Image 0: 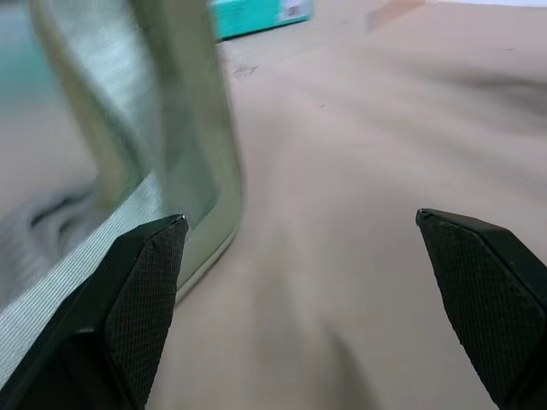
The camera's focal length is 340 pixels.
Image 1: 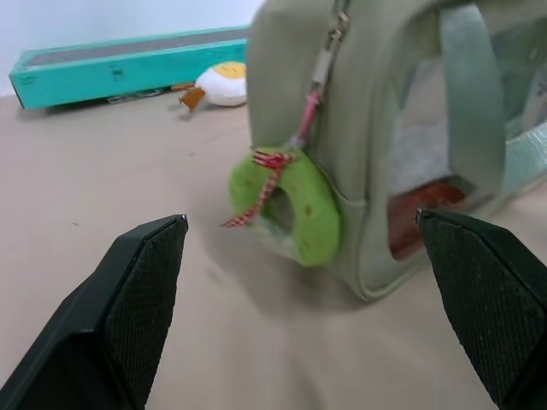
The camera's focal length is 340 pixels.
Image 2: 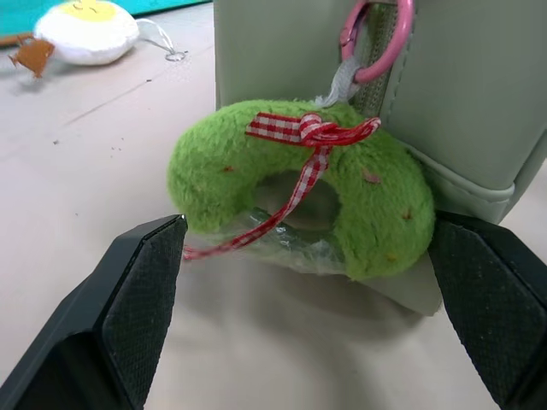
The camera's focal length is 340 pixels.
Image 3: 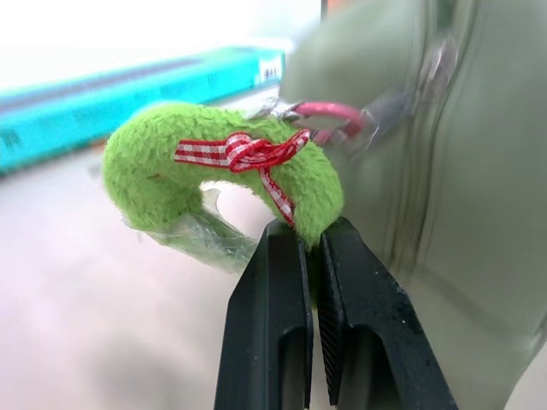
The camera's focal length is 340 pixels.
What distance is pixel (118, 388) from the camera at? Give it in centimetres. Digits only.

13.5

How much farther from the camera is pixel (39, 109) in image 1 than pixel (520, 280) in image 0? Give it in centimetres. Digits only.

37.9

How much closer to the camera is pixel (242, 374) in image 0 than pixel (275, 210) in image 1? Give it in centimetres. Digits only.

4.7

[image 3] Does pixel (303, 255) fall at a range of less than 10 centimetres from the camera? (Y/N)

Y

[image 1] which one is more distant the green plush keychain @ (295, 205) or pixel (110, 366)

green plush keychain @ (295, 205)

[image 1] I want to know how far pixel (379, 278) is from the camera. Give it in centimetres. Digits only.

18.0

